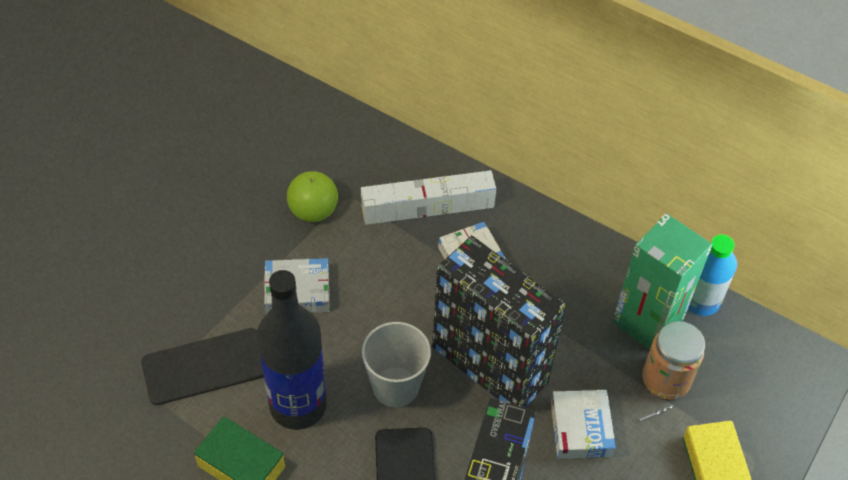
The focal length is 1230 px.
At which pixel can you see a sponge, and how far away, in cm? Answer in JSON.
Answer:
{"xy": [238, 454], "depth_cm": 154.5}

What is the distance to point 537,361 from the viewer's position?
60.87 inches

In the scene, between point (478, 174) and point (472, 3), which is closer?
point (478, 174)

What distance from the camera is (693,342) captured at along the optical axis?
1581 millimetres

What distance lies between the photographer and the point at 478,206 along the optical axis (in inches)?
71.42

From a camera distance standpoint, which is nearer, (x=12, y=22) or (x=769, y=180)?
(x=769, y=180)

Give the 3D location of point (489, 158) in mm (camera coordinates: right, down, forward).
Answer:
(116, -145, 2183)

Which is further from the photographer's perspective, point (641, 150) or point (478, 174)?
point (641, 150)

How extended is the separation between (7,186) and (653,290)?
0.954 m

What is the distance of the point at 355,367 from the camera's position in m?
1.666

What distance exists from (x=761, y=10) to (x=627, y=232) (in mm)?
1476

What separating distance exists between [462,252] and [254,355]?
1.105 ft

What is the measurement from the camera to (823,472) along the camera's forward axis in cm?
256.5

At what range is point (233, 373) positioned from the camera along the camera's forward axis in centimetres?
164.7

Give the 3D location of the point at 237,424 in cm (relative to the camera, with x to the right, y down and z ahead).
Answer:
(-23.8, 23.5, 156.9)

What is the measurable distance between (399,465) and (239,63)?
2.447 ft

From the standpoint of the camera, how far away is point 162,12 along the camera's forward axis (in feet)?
6.679

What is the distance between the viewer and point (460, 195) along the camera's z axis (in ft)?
5.850
